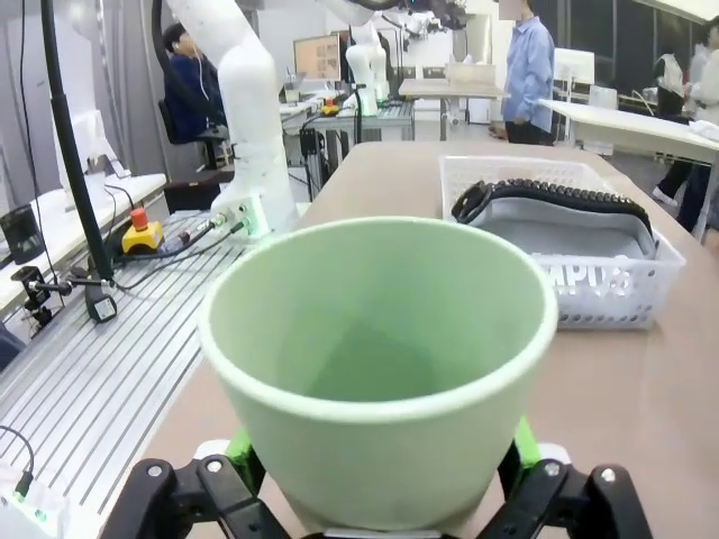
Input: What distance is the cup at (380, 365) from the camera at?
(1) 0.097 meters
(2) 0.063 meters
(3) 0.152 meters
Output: 3
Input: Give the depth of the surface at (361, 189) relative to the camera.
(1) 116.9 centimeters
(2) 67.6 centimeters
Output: 2
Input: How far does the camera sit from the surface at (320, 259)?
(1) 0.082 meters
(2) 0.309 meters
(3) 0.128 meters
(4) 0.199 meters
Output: 3
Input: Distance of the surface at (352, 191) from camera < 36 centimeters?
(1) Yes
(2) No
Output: 2
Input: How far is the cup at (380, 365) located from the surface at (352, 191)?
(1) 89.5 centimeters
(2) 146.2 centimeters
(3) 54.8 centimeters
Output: 3
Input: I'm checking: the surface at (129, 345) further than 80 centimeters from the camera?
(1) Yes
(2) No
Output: 2
